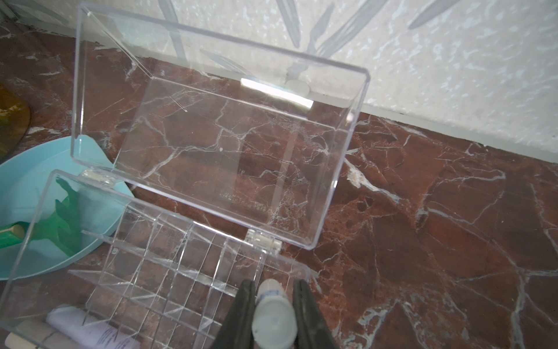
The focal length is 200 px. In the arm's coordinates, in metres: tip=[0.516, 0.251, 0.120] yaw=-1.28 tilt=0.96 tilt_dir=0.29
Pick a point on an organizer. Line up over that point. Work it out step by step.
Organizer: pixel (221, 122)
Spot straight below the gripper: (273, 287)
Offset right in the picture: about -0.072 m
Offset up in the picture: about 0.190 m
Picture right, in the arm's axes = (cos(yaw), sin(yaw)) = (cos(-1.28), sin(-1.28)) = (0.287, -0.958)
Picture up, in the arm's axes = (-sin(yaw), cos(yaw)) = (0.958, 0.287)
Move = offset right * picture right + offset up * picture up = -0.072 * (0.287, -0.958) + 0.190 * (0.958, 0.287) = (0.161, 0.124) m
New position = tip + move = (0.516, 0.251) + (0.161, 0.124) = (0.677, 0.375) m
Length of the move = sqrt(0.161^2 + 0.124^2) = 0.203 m
Lined up before moving (within 0.02 m)? 0.203 >= 0.02, so no
